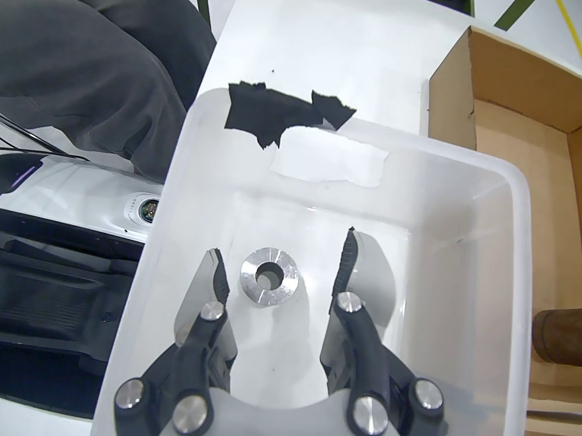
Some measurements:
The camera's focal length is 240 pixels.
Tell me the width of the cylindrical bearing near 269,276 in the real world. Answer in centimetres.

Best guess: 3.7 cm.

